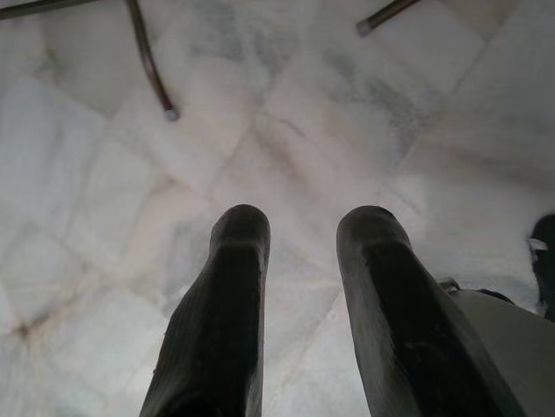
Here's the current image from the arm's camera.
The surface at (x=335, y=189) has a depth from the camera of 62.7 centimeters.
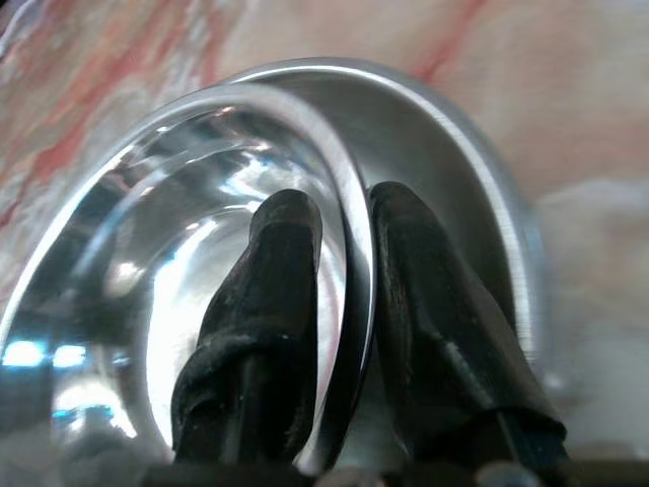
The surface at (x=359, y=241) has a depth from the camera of 7.8 centimeters.
